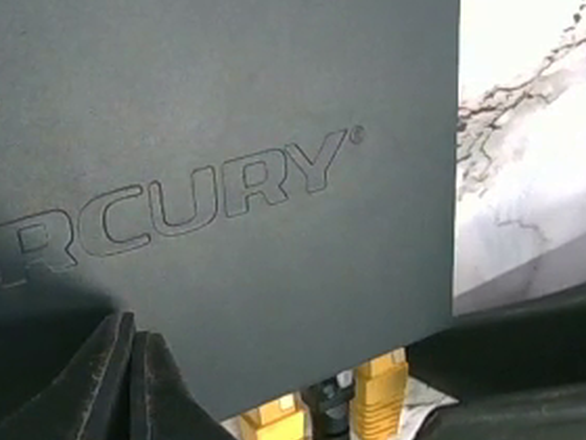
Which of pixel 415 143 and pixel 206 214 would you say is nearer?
pixel 206 214

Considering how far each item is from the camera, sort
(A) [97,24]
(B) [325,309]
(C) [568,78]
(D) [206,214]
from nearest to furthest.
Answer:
(A) [97,24] < (D) [206,214] < (B) [325,309] < (C) [568,78]

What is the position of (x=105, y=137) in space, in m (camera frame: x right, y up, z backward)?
(-0.031, 0.014, -0.135)

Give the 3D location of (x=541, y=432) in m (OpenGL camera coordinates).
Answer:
(0.054, -0.047, -0.189)

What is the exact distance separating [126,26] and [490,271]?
0.477 ft

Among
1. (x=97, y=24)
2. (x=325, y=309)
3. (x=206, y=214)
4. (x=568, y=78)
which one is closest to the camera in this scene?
(x=97, y=24)

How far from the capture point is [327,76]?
6.21 inches

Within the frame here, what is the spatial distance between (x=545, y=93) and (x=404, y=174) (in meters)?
0.07

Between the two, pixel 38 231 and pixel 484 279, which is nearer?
pixel 38 231

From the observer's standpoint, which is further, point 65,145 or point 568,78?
point 568,78

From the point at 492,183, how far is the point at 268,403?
9.5cm

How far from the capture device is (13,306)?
133 millimetres

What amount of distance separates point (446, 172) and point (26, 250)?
9.3cm

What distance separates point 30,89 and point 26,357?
0.05 metres

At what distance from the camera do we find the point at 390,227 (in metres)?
0.18

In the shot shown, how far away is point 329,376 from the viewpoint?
0.18 m

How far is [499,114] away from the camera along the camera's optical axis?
22.5 cm

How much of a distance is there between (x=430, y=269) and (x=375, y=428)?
0.162 feet

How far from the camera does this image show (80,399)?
100 mm

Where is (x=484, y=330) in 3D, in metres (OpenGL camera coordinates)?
(0.049, -0.029, -0.223)

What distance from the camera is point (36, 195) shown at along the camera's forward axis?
131 millimetres

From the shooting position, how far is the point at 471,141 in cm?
22.2

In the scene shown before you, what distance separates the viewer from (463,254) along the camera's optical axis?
9.20 inches
